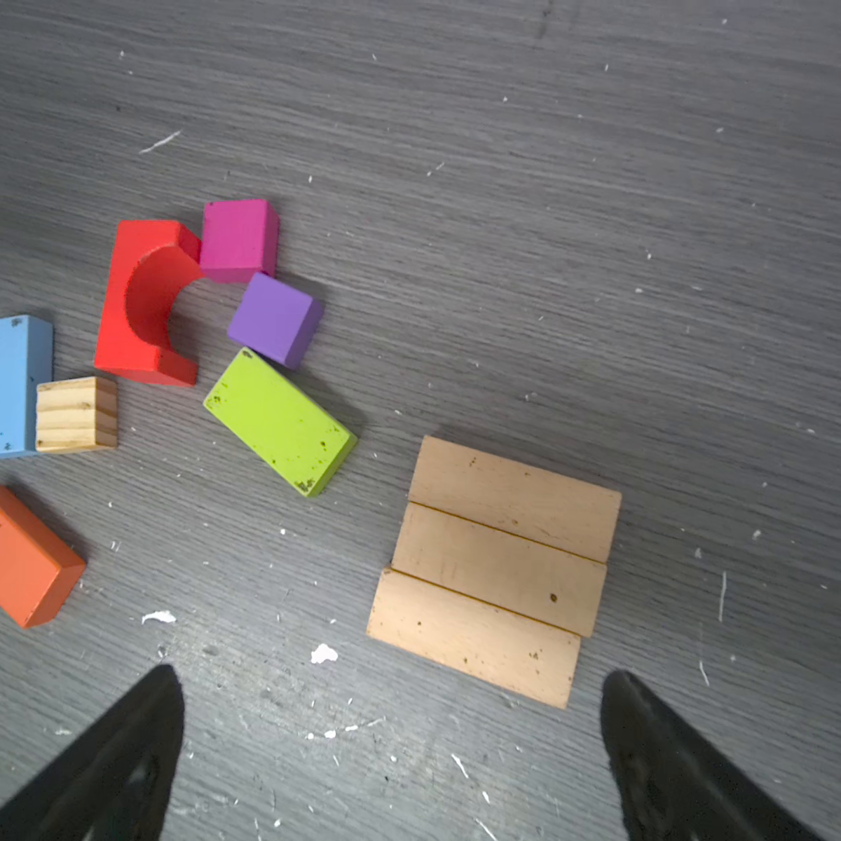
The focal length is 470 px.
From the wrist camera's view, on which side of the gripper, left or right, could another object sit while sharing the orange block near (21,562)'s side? left
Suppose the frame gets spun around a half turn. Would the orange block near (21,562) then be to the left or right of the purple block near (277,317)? right
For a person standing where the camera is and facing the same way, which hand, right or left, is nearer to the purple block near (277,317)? left
